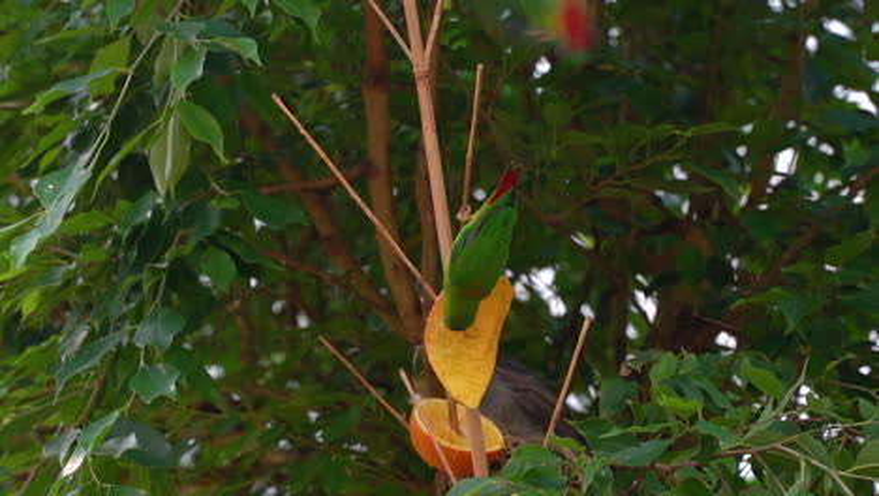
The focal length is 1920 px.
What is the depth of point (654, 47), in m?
2.34
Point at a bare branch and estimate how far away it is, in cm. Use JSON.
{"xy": [354, 196], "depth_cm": 140.2}
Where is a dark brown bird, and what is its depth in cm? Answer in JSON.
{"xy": [523, 404], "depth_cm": 186.1}
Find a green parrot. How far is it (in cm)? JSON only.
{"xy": [479, 254], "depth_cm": 128.5}
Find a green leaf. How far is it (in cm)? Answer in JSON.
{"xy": [68, 89], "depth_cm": 158.5}
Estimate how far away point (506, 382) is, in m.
1.89
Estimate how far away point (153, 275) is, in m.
1.71
